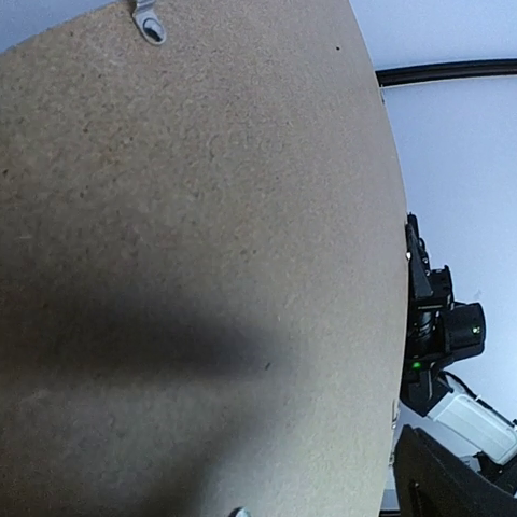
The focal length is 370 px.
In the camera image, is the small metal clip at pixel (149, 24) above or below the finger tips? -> The small metal clip at pixel (149, 24) appears above the finger tips in the camera image.
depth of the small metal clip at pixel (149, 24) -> Estimated at 73 mm.
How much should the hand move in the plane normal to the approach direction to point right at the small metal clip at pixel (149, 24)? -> Move the gripper 27 mm to the left and 108 mm up.
